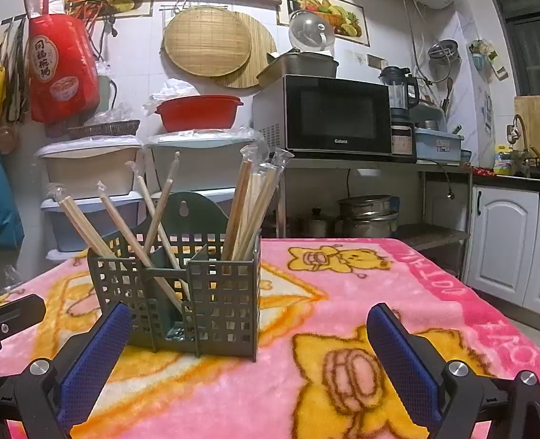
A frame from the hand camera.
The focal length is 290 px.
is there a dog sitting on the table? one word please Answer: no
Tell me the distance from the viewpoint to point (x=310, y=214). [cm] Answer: 132.1
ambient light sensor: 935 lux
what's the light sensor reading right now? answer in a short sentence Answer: the light sensor reads 935 lux.
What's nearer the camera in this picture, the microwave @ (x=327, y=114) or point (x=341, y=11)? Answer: microwave @ (x=327, y=114)
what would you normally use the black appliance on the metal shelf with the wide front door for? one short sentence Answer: it's normally used for heating up food.
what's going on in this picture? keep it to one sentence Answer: a robot gripper is facing a green plastic holder with wrapped sticks in it, on a pink patterned cloth in a kitchen.
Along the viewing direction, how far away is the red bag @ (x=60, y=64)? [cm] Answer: 68.6
